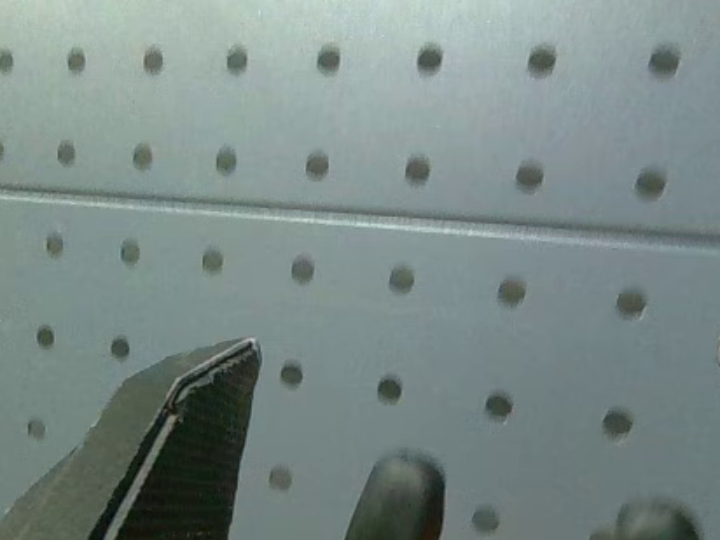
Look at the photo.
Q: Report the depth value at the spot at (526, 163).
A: Around 17.0 centimetres.
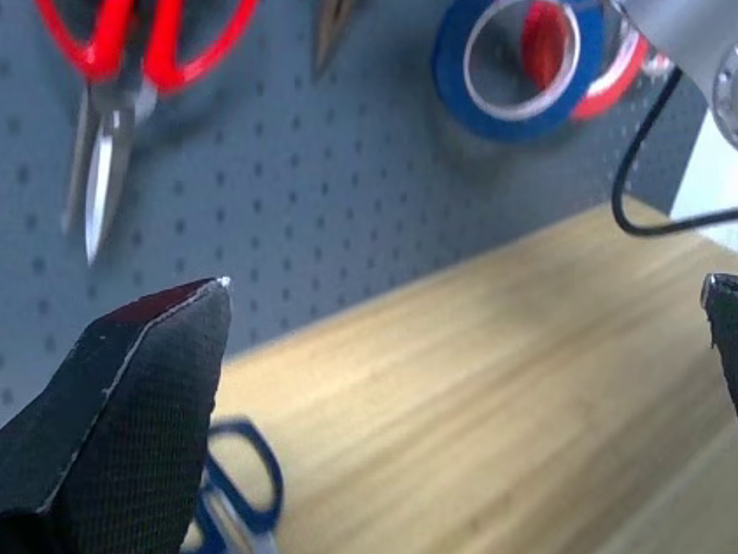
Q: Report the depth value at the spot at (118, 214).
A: Around 34.5 centimetres.
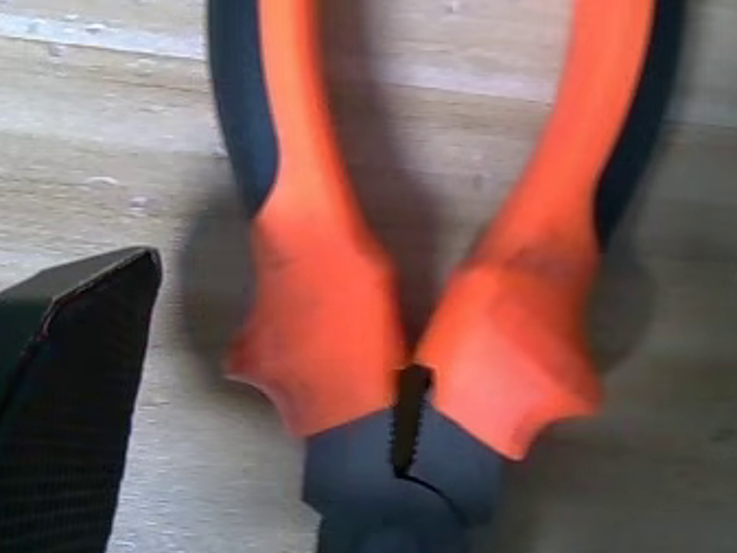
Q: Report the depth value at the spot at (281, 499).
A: Around 11.2 centimetres.
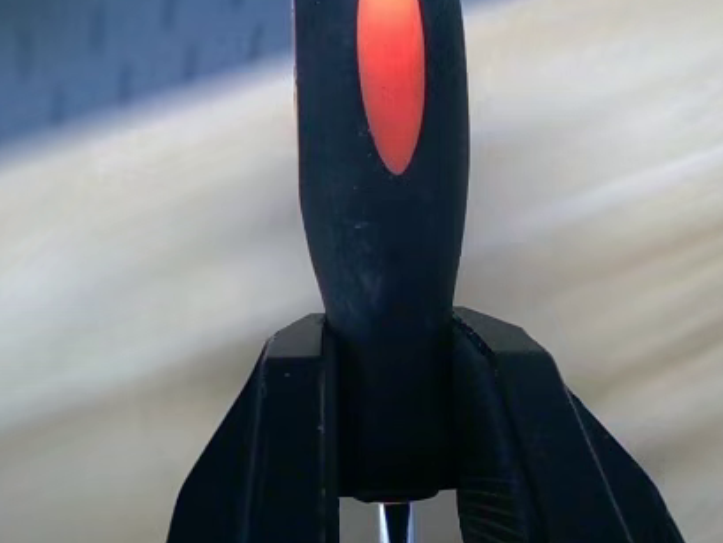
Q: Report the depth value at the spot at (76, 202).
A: Around 23.5 centimetres.
